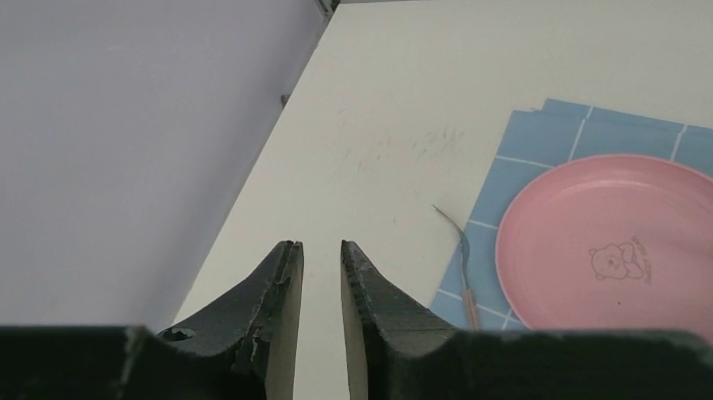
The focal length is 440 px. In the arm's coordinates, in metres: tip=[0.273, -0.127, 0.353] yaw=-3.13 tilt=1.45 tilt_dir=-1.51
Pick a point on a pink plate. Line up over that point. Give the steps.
Pink plate: at (621, 251)
Where the gripper would land: (456, 392)
Offset right in the picture ≈ 0.167 m
Offset up in the picture ≈ 0.107 m
Picture right, in the arm's axes = (cos(yaw), sin(yaw)) = (cos(-3.13), sin(-3.13)) = (-1.000, -0.012)
Picture up, in the arm's axes = (-sin(yaw), cos(yaw)) = (0.012, -1.000)
Move = offset right × picture right + offset up × picture up = 0.167 × (-1.000, -0.012) + 0.107 × (0.012, -1.000) = (-0.166, -0.109) m
Goal = tip + move = (0.273, -0.127) + (-0.166, -0.109) = (0.107, -0.236) m
Distance to move = √((-0.166)² + (-0.109)²) = 0.199 m
Lined up already (within 0.02 m)? 0.199 ≥ 0.02, so no
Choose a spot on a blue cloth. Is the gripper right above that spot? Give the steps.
Blue cloth: at (574, 131)
Where the gripper would land: (456, 392)
Offset right in the picture ≈ 0.166 m
Offset up in the picture ≈ 0.249 m
Picture right, in the arm's axes = (cos(yaw), sin(yaw)) = (cos(-3.13), sin(-3.13)) = (-1.000, -0.012)
Picture up, in the arm's axes = (-sin(yaw), cos(yaw)) = (0.012, -1.000)
Move = offset right × picture right + offset up × picture up = 0.166 × (-1.000, -0.012) + 0.249 × (0.012, -1.000) = (-0.163, -0.251) m
Goal = tip + move = (0.273, -0.127) + (-0.163, -0.251) = (0.110, -0.378) m
Distance to move = √((-0.163)² + (-0.251)²) = 0.299 m
Lined up (within 0.02 m)? 0.299 ≥ 0.02, so no
